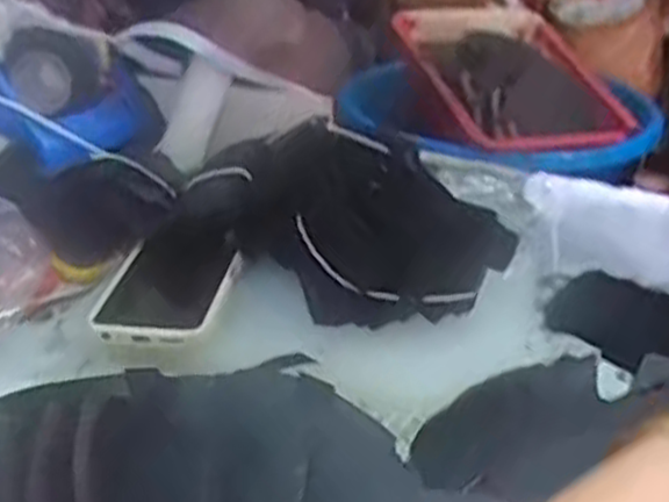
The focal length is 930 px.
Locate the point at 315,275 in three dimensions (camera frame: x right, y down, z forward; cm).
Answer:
(-1.3, 1.7, 61.7)

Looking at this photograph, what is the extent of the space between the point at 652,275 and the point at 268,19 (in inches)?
15.42

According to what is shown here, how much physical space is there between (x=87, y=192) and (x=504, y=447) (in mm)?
354

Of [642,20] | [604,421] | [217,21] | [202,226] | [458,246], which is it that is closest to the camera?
[604,421]

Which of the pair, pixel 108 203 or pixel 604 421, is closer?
pixel 604 421

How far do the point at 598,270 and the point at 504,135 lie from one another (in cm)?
80.3

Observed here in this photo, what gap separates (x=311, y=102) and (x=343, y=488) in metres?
0.476

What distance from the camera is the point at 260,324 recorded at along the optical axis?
609 mm

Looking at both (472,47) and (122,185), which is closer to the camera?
(122,185)

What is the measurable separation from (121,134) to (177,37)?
105 millimetres

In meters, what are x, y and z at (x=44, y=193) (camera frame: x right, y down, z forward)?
(-0.214, -0.042, 0.682)

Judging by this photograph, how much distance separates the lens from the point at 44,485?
1.258ft

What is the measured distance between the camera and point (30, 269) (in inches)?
26.04

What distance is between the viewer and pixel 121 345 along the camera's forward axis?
0.579 meters

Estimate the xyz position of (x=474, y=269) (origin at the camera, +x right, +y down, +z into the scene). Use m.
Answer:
(0.092, 0.012, 0.609)

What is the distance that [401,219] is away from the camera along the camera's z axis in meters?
0.595

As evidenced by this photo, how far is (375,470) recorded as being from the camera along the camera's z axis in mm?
420

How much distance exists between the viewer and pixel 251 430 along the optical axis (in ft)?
1.366

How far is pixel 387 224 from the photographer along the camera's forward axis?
23.33 inches

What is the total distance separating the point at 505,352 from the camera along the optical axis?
0.651 metres

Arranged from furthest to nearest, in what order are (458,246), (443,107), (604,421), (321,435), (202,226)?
(443,107)
(202,226)
(458,246)
(604,421)
(321,435)

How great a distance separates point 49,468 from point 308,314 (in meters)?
0.250

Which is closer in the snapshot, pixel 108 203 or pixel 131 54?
pixel 108 203
